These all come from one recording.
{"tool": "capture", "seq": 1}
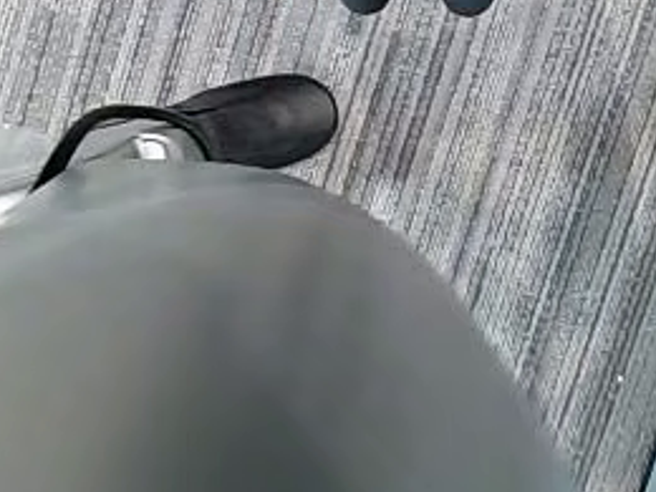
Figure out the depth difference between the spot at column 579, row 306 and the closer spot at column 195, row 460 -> About 47.2 centimetres.
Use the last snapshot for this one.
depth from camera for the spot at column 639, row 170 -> Estimated at 57.4 centimetres.
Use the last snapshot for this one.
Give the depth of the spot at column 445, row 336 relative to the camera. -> Roughly 17.2 centimetres.
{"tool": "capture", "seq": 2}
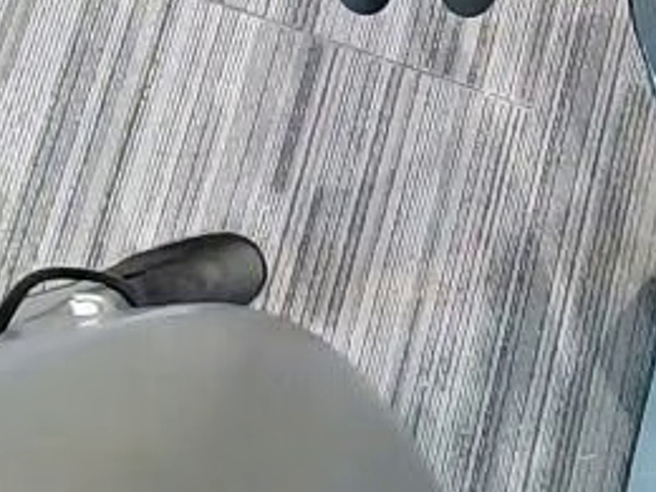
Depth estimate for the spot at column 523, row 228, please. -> Approximately 62.3 centimetres.
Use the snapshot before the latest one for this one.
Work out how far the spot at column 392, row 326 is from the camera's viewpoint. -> That's 15.7 centimetres.
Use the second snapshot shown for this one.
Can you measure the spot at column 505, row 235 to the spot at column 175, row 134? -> approx 26.4 centimetres
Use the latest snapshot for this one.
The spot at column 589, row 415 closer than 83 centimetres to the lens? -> yes
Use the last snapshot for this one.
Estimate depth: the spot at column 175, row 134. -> I'd estimate 59.2 centimetres.
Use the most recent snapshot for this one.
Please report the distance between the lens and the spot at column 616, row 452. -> Around 62.6 centimetres.
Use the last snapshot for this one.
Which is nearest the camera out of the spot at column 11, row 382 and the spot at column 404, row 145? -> The closer one is the spot at column 11, row 382.
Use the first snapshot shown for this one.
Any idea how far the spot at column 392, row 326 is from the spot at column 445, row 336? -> They're about 2.0 centimetres apart.
